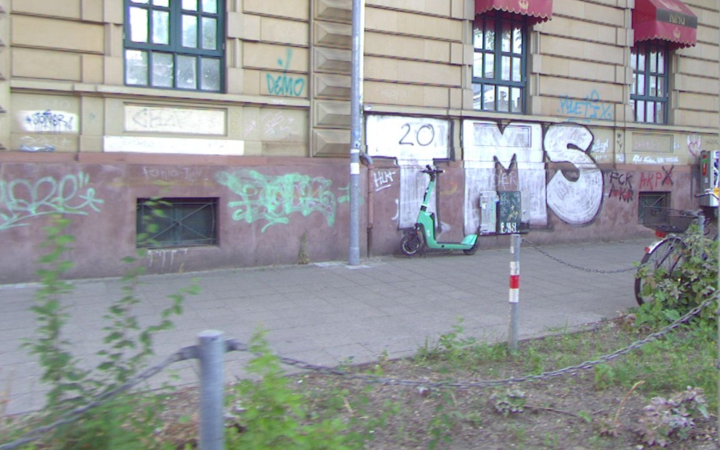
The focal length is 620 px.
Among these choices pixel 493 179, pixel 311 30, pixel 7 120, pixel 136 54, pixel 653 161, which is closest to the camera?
pixel 7 120

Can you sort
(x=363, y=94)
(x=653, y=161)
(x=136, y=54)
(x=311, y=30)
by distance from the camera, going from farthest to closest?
(x=653, y=161) → (x=363, y=94) → (x=311, y=30) → (x=136, y=54)

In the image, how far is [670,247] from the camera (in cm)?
560

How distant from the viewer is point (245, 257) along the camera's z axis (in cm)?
761

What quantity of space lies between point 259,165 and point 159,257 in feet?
4.99

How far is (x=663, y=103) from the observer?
11211 mm

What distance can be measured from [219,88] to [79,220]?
212 centimetres

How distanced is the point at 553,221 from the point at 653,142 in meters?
2.86

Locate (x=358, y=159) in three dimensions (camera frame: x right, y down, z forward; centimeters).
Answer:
(-2, -83, 824)

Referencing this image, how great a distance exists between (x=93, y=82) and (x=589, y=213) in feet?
25.3

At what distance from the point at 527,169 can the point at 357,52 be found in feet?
11.0

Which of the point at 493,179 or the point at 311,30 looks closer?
the point at 311,30

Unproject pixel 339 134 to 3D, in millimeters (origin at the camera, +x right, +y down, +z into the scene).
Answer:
(-256, -1130, 8075)

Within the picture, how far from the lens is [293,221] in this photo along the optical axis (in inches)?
310

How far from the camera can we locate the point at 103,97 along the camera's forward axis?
270 inches

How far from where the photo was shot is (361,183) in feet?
27.0

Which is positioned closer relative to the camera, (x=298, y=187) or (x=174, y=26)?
(x=174, y=26)

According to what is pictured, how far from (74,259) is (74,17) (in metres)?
2.48

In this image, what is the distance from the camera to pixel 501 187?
30.7ft

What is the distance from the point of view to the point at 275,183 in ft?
25.3

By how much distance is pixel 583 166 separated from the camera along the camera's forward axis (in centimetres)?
1017

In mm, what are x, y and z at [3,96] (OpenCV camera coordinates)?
(-3605, -1269, 6557)

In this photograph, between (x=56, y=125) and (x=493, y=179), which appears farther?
(x=493, y=179)
